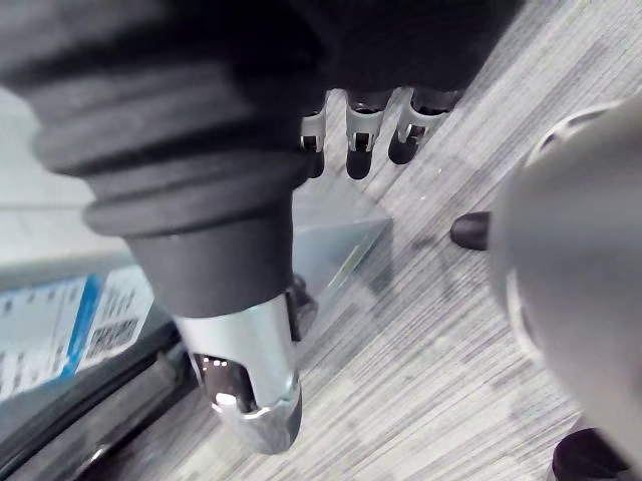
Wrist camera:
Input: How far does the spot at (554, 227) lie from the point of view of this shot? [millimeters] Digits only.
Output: 123
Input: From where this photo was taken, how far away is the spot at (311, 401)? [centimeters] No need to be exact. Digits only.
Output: 77
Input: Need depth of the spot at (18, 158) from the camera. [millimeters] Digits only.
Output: 173
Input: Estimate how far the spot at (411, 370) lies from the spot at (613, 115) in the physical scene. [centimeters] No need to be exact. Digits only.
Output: 61
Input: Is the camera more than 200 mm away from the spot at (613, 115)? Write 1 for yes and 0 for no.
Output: 0
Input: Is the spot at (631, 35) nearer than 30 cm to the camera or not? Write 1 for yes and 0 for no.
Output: 0
